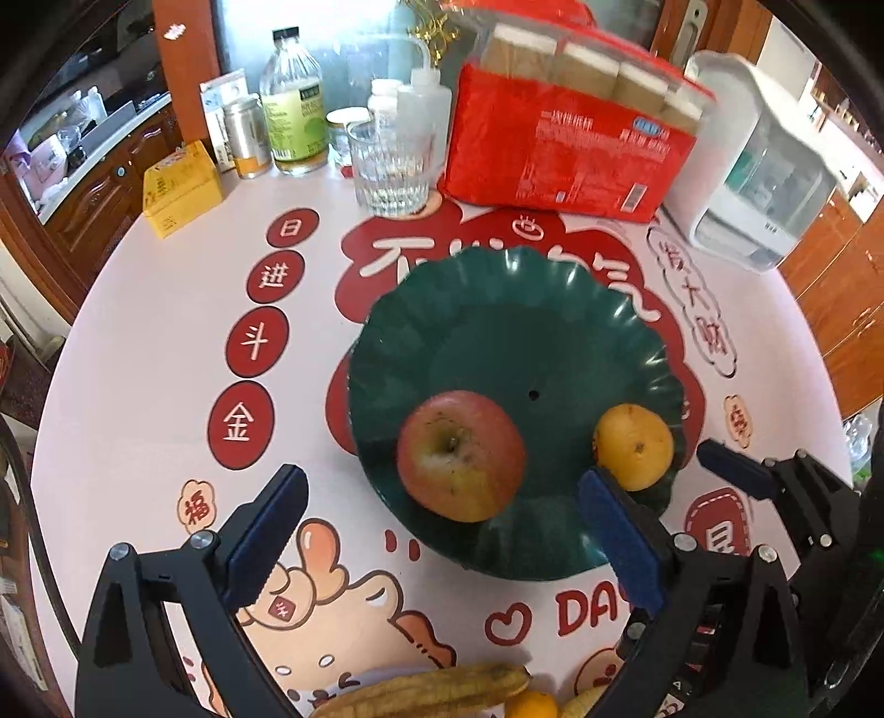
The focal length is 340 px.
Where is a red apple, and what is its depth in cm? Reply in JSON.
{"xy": [462, 456], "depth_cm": 14.8}
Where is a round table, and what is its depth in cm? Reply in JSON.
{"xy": [155, 354], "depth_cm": 21.9}
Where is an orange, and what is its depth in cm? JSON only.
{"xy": [634, 446], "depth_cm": 16.7}
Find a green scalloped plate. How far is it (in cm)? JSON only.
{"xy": [498, 310], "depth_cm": 25.2}
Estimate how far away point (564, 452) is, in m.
0.209
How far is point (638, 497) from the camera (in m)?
0.186
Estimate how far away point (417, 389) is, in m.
0.217
